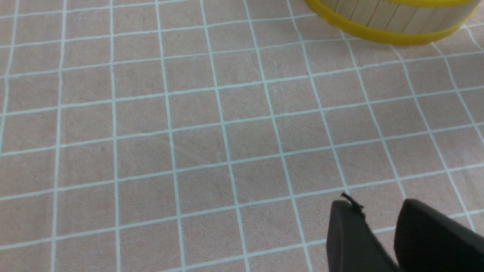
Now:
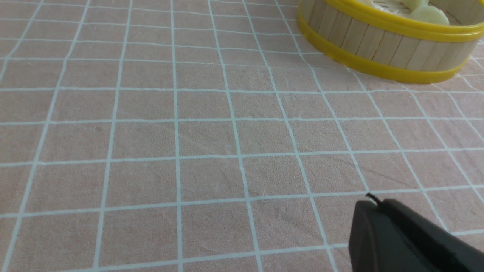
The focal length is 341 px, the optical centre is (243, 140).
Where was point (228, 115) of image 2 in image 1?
[218, 119]
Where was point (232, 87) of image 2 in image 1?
[221, 83]
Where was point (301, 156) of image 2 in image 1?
[285, 157]
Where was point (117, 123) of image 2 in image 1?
[118, 141]
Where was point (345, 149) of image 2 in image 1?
[328, 143]
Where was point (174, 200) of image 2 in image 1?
[175, 213]
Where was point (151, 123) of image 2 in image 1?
[148, 136]
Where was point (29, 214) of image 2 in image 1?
[60, 237]
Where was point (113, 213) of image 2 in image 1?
[126, 231]
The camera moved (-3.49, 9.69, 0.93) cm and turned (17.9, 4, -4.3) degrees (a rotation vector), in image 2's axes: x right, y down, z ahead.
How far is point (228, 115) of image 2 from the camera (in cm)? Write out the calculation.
In image 1: (218, 119)
Lens distortion: small
With the camera's turn undone = (218, 119) rotated by (-17.9, -4, 4.3) degrees = (190, 225)
Disparity in y = 225 - 115 = 110 px
Pixels from centre = 225 - 140 = 85 px
Depth = (focal length * move down - pixels from centre * move ahead) / disparity = (341 * 9.69 - 85 * 0.93) / 110 = (3304.29 - 79.05) / 110 = 3225.24 / 110 = 29.3 cm
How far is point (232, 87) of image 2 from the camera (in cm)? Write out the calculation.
In image 1: (221, 83)
Lens distortion: small
With the camera's turn undone = (221, 83) rotated by (-17.9, -4, 4.3) degrees = (197, 188)
Disparity in y = 188 - 87 = 101 px
Pixels from centre = 188 - 140 = 48 px
Depth = (focal length * move down - pixels from centre * move ahead) / disparity = (341 * 9.69 - 48 * 0.93) / 101 = (3304.29 - 44.64) / 101 = 3259.65 / 101 = 32.3 cm
